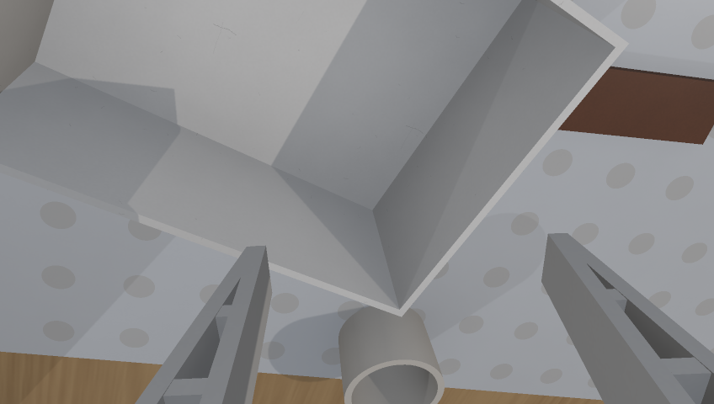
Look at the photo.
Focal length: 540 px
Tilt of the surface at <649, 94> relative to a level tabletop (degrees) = 0
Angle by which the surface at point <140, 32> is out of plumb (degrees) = 90
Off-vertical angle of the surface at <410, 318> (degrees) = 2
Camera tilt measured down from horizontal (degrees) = 56
